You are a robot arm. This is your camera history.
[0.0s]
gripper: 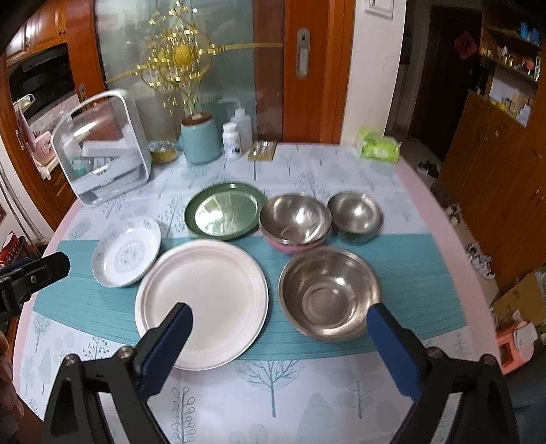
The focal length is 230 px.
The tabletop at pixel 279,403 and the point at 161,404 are 17.2 cm apart.
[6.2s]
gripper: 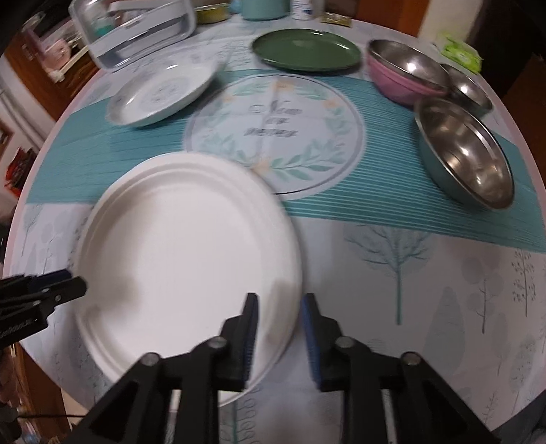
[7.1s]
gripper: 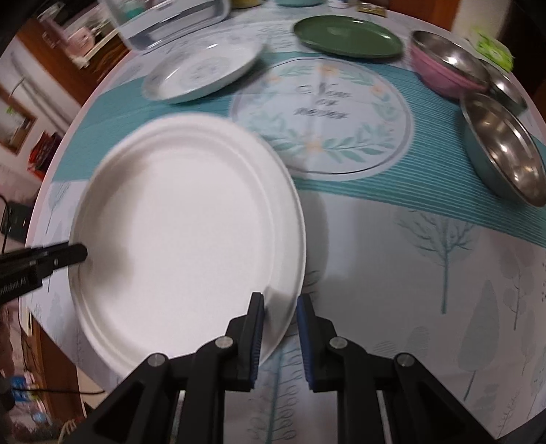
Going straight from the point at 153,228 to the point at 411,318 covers 22.3 cm.
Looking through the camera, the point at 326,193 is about 17.7 cm away.
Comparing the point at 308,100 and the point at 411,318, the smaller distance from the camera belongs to the point at 411,318.
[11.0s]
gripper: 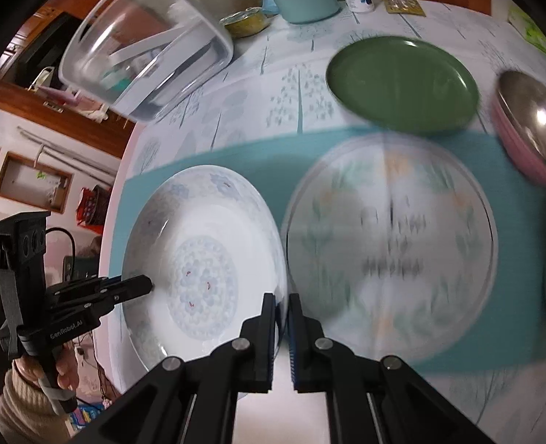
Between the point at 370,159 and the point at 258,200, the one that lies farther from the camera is the point at 370,159.
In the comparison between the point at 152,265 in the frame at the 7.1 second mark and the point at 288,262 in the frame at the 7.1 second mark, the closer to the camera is the point at 288,262 in the frame at the 7.1 second mark.
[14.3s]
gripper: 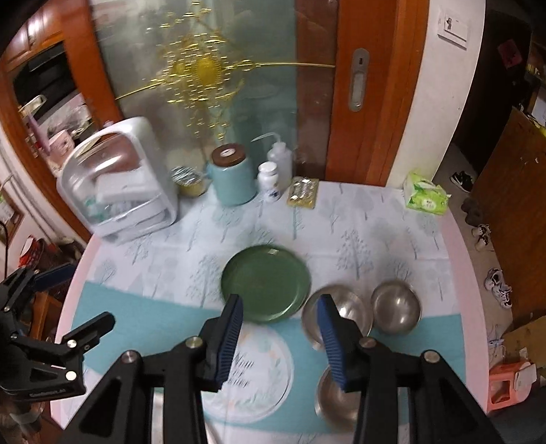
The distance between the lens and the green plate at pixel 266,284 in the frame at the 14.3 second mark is 43.6 cm.
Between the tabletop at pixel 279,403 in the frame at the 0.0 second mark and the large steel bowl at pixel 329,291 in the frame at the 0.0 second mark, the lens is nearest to the tabletop.
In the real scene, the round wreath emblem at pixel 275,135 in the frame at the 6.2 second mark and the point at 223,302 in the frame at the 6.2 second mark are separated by 16.6 cm, point to point.
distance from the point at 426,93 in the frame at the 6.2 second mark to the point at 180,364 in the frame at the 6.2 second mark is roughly 31.6 cm
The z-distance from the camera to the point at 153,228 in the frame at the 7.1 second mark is 17.3 cm.
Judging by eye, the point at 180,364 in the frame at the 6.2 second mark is 6.4 cm from the camera.
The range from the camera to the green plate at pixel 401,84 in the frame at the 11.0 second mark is 18.3 cm.
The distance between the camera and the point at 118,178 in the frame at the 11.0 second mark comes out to 44.2 cm.
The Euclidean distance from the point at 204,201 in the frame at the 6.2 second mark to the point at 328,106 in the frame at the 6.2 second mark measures 18.0 cm.
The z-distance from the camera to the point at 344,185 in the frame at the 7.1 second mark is 17.7 cm.
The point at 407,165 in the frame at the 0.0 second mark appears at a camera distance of 62.1 cm.
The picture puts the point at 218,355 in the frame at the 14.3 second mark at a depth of 6.8 cm.
